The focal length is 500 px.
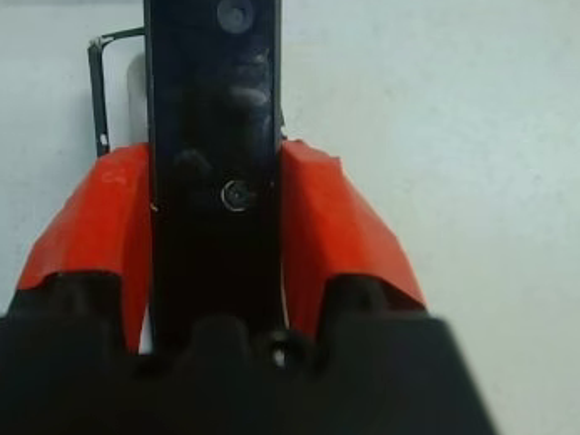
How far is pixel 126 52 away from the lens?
0.434 ft

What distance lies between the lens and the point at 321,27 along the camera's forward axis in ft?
0.523

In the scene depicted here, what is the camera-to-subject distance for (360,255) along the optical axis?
81 mm

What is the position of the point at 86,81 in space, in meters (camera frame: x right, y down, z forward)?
(-0.065, -0.044, 0.150)

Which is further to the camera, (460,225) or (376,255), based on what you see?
(460,225)

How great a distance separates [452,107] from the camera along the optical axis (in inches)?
6.06

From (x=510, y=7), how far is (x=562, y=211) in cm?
6.5

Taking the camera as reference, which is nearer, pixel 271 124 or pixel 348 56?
pixel 271 124

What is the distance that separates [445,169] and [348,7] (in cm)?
6.0

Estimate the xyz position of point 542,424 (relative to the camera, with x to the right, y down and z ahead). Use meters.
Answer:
(0.060, 0.050, 0.133)

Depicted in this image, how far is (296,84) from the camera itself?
154 millimetres

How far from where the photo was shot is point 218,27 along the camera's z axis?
102mm

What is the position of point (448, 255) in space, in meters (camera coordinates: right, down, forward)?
(0.042, 0.010, 0.143)

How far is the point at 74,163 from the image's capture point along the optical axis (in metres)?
0.143

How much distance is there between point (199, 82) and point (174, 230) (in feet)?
0.109

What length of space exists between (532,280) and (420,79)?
6.4 centimetres

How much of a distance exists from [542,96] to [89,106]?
0.135 metres

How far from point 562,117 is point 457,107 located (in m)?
0.029

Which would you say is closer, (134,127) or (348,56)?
(134,127)

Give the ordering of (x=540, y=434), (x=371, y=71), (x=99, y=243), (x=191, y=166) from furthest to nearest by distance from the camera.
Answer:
(x=371, y=71), (x=540, y=434), (x=191, y=166), (x=99, y=243)

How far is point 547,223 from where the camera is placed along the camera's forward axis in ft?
0.480

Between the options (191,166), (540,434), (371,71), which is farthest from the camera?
(371,71)

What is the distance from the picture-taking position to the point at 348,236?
3.35 inches
